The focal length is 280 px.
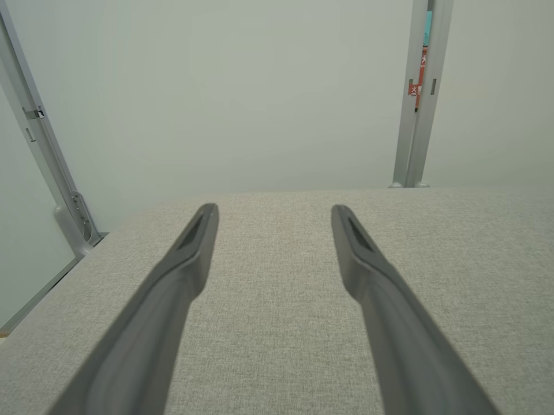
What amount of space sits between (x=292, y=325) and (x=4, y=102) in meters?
0.818

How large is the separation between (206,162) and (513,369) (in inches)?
29.23

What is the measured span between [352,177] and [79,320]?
0.685 m

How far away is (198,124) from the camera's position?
0.746 m

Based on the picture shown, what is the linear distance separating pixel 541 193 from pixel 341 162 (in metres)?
0.421

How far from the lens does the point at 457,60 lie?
2.070ft

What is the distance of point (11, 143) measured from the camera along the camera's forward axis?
62.9 centimetres

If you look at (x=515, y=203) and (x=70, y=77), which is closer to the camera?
(x=515, y=203)

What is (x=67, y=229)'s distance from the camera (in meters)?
0.783

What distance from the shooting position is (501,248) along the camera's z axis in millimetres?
313

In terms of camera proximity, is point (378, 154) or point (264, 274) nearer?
point (264, 274)

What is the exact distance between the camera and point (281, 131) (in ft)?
2.430

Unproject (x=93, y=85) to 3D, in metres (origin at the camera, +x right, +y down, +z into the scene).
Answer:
(-0.485, -0.323, 0.712)

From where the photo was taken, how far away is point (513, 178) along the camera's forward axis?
2.451 feet

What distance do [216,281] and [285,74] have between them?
0.552 meters

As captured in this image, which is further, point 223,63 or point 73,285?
point 223,63

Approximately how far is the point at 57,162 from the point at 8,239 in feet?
0.928

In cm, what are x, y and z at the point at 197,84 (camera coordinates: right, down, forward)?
(-20.0, -31.1, 69.7)

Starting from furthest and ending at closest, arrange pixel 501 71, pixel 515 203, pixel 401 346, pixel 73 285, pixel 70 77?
pixel 70 77 > pixel 501 71 > pixel 515 203 > pixel 73 285 > pixel 401 346

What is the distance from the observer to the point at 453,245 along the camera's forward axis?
12.63 inches

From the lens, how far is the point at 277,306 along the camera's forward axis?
26.7cm

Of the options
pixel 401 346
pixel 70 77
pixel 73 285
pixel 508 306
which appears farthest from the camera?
pixel 70 77

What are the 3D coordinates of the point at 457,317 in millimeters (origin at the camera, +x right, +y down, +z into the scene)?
(153, 94, 243)
